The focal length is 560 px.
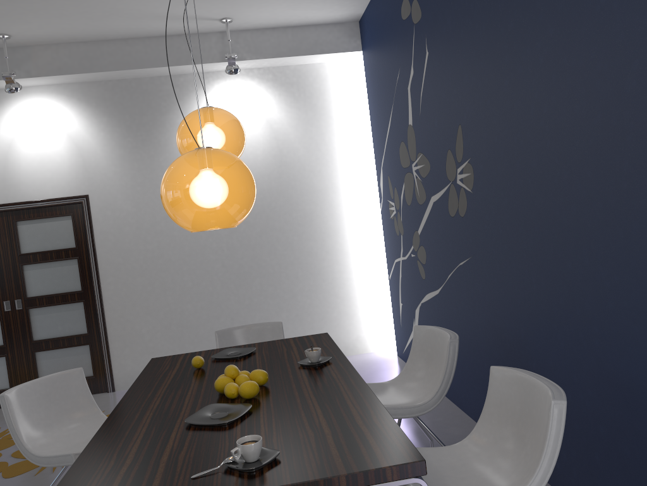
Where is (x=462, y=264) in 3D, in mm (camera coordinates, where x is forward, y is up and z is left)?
(3764, -146, -936)

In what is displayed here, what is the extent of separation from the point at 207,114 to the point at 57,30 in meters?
3.20

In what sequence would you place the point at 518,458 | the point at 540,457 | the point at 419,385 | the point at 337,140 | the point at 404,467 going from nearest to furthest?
1. the point at 404,467
2. the point at 540,457
3. the point at 518,458
4. the point at 419,385
5. the point at 337,140

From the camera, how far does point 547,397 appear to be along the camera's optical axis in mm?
2019

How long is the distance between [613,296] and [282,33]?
14.7 feet

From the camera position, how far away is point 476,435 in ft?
7.86

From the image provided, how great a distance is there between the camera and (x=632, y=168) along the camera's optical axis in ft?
6.63

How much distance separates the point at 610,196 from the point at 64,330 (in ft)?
17.6

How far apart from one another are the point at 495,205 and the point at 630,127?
118cm

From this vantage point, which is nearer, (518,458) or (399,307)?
(518,458)

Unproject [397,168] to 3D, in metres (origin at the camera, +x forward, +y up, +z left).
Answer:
(5.05, 0.67, -0.66)

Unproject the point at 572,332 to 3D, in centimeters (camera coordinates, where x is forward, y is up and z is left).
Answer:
(254, -41, -113)

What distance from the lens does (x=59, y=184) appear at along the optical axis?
572 centimetres

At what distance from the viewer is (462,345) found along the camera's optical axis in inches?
156

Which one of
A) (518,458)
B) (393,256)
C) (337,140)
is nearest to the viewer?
(518,458)

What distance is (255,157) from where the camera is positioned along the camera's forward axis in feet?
19.6

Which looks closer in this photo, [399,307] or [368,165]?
[399,307]

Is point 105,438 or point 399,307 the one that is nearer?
point 105,438

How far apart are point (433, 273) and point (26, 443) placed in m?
2.95

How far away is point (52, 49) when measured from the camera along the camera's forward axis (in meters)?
5.40

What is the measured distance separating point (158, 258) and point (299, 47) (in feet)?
8.60

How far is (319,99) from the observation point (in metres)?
6.06

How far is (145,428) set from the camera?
86.9 inches
